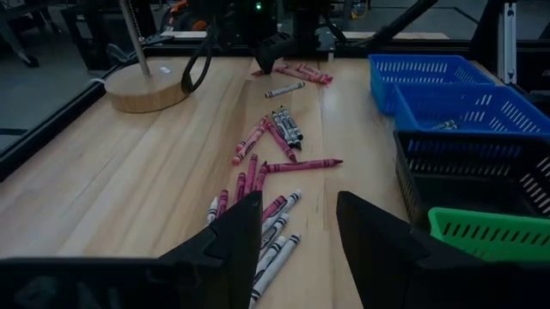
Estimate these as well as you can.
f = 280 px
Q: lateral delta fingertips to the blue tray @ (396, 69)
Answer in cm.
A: Right: 19.3 cm
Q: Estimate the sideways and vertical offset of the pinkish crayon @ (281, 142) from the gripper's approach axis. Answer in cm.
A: Left: 0.5 cm, then down: 5.4 cm
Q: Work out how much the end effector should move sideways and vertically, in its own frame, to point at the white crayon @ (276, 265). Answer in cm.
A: Left: 1.1 cm, then down: 11.3 cm
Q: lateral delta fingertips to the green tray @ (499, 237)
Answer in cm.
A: Right: 16.7 cm
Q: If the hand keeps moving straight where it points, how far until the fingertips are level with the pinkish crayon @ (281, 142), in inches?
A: 10.2 in
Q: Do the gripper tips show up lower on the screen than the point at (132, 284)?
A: No
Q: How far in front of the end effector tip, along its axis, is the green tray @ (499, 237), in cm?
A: 8.8 cm
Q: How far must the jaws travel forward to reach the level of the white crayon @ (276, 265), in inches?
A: 3.7 in
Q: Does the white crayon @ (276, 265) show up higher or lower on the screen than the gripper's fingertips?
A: Lower
